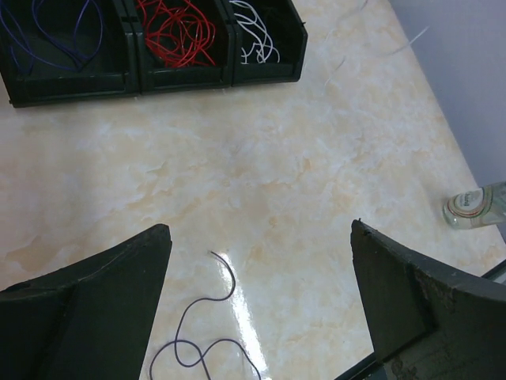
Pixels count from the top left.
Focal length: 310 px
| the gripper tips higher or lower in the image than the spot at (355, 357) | Higher |
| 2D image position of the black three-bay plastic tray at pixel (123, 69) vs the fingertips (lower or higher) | Higher |
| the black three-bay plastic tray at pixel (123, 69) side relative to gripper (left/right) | Left |
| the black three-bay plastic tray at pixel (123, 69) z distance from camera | 341 mm |
